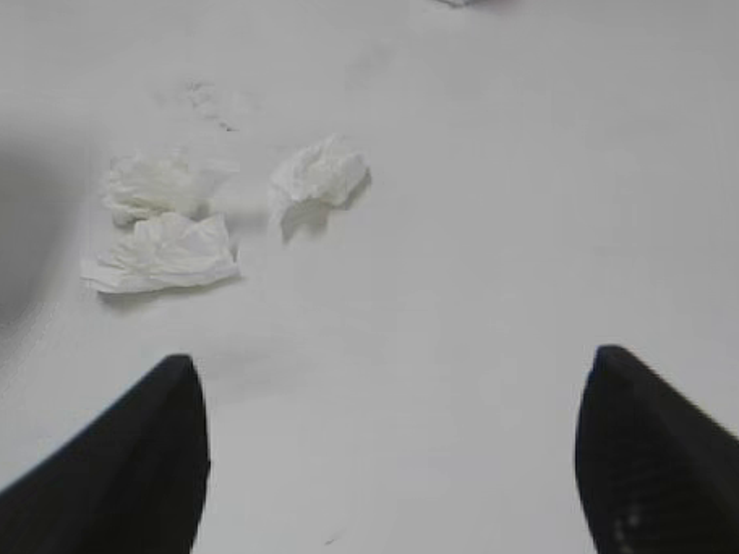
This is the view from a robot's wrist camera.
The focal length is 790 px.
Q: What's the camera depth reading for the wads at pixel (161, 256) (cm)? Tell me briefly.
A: About 37.5 centimetres.
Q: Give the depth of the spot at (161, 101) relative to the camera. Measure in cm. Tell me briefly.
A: About 45.0 centimetres from the camera.
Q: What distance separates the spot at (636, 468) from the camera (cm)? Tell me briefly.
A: About 9.7 centimetres.
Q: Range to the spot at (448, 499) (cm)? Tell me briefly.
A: 30.9 centimetres or so.
